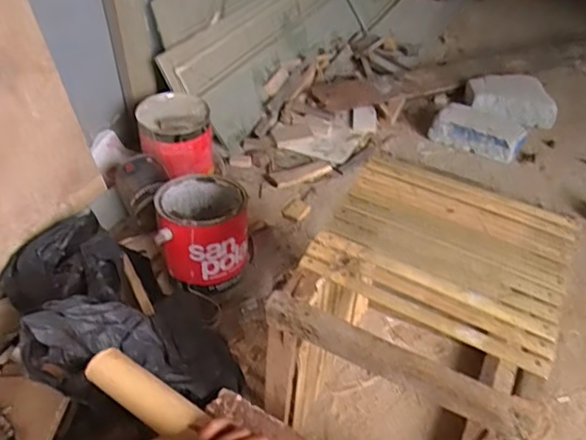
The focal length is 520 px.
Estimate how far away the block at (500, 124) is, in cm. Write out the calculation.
Edge pixels: (433, 119), (556, 119)
Actual size ≈ 32.2 cm
Size in pixels = 556 − 433 = 123 px
Distance = focal length × actual size ÷ size in pixels = 520 × 32.2 ÷ 123 = 136.1 cm
